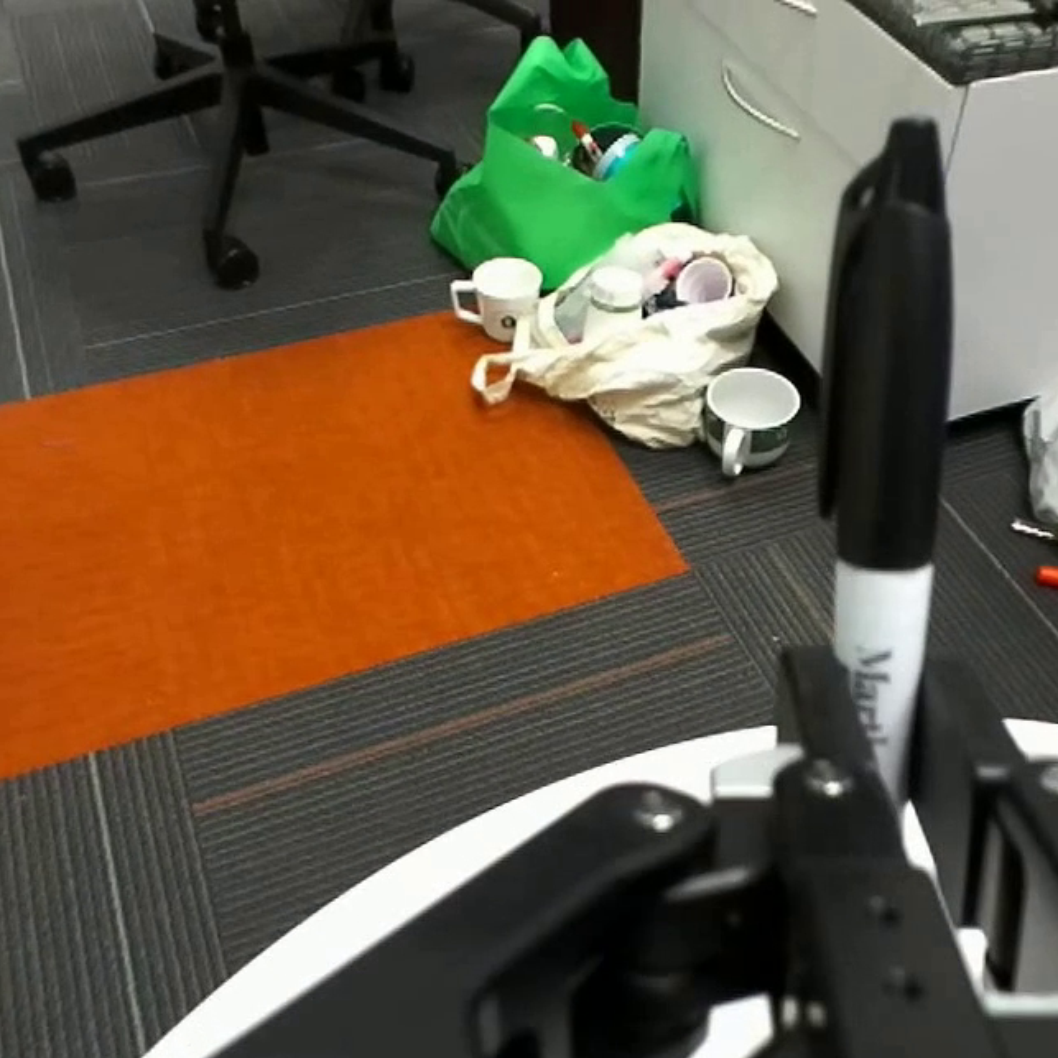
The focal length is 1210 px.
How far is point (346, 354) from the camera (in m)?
1.615
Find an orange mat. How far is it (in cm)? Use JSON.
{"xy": [214, 561], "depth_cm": 137.1}
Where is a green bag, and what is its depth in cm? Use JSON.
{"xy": [576, 190], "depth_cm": 159.5}
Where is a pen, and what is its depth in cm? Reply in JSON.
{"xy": [889, 395], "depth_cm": 15.8}
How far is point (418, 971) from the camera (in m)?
0.097
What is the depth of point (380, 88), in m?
2.071
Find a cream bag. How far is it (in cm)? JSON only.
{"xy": [642, 379], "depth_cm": 148.3}
